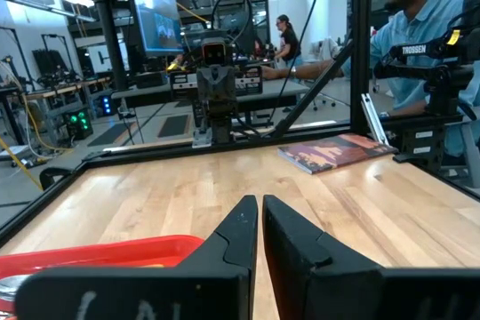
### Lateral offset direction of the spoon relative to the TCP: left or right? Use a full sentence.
Horizontally, the spoon is offset from the gripper to the left.

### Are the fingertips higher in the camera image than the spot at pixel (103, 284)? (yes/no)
Yes.

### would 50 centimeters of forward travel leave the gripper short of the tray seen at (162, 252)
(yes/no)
no

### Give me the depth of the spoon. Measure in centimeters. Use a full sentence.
From the lens, the spoon is about 33.1 centimeters away.

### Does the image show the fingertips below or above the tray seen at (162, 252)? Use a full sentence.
In the image, the fingertips are above the tray seen at (162, 252).

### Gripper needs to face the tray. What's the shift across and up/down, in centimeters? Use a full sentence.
Along its own axes, the gripper should go toward the tray by 10.5 centimeters left and 18.9 centimeters down.

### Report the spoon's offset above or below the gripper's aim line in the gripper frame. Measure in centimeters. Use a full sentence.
The tool-frame vertical offset from the gripper line to the spoon comes out to 19.5 centimeters down.

